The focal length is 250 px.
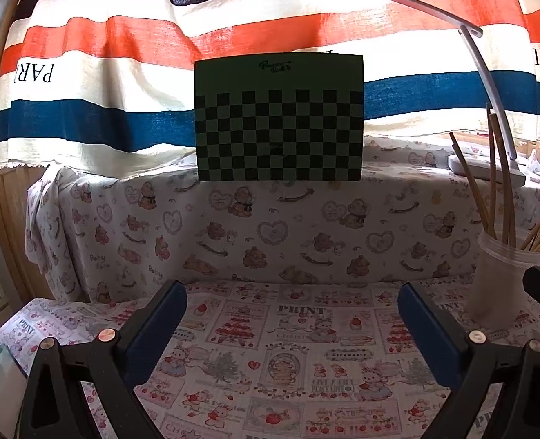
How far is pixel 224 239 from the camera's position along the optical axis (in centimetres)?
31.1

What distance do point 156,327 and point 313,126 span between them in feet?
0.710

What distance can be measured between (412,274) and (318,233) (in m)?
0.149

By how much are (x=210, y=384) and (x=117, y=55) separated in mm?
391

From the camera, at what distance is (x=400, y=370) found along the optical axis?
17.3 centimetres

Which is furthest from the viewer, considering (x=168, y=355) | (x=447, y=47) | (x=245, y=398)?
(x=447, y=47)

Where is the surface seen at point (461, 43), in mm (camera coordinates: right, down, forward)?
(304, -284, 240)

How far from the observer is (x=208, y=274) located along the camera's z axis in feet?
1.085

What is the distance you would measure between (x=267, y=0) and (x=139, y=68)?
19.3 centimetres

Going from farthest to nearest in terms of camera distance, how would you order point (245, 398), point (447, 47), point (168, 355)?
point (447, 47) → point (168, 355) → point (245, 398)

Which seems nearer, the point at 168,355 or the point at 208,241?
the point at 168,355

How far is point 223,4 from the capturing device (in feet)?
0.789

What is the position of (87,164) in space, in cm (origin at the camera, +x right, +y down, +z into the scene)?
(-26.6, -7.5, 28.6)

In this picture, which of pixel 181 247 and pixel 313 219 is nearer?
pixel 313 219

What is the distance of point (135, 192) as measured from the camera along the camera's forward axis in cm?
30.6

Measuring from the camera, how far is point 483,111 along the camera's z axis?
0.272 m

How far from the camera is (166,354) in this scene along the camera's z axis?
205mm

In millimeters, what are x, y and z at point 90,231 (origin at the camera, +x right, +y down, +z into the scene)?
(-297, 23, 335)

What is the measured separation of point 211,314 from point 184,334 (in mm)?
44

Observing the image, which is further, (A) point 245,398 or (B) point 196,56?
(B) point 196,56

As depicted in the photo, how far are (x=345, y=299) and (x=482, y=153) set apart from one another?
0.376 m

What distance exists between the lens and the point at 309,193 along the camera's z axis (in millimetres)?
278

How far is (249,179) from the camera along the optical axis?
0.853ft
